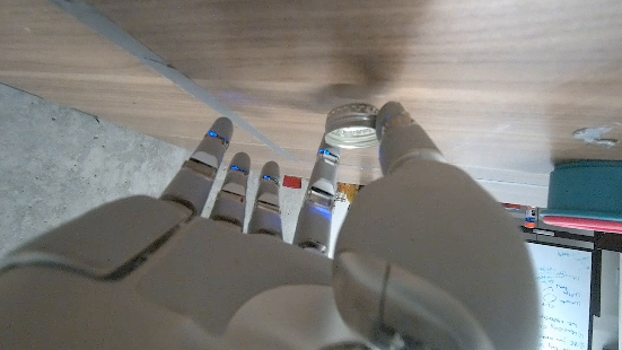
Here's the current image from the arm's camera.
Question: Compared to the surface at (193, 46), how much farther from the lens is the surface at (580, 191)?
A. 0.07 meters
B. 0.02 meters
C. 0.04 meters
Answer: A

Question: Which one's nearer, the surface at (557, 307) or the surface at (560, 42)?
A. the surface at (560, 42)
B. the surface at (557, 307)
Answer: A

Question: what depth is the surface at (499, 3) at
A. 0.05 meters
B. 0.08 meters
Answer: B

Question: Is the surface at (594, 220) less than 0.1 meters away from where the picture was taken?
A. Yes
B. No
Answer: B

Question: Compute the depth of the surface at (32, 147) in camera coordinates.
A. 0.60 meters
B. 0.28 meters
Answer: B

